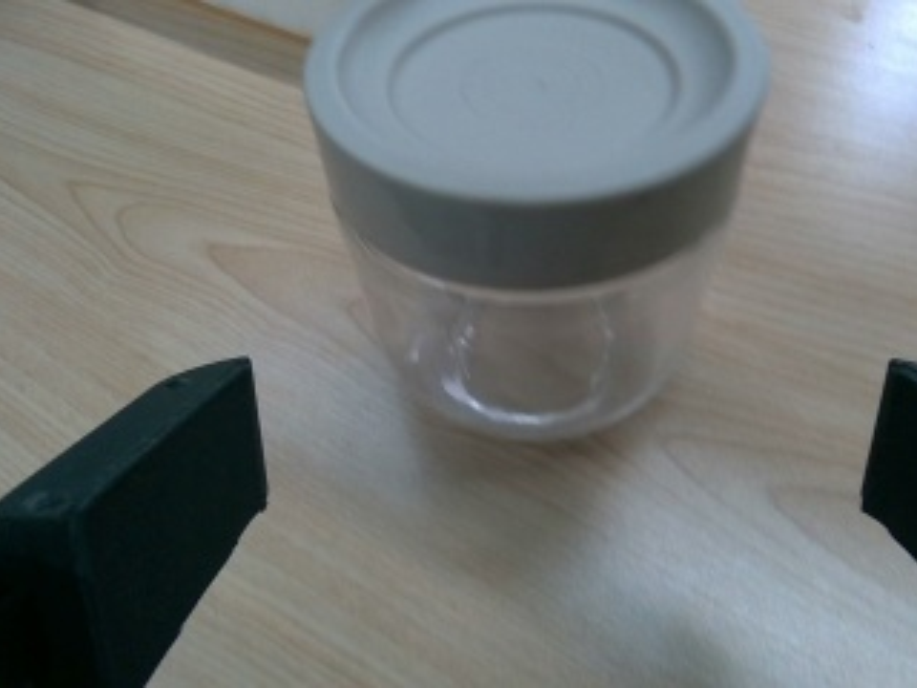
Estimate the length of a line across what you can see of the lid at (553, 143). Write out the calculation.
Physical size: about 6.4 cm
Edges: (322, 143), (743, 143)
Apparent size = 743 - 322 = 421 px
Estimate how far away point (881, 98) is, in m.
0.236
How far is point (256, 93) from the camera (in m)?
0.257
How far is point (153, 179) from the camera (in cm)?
22.7
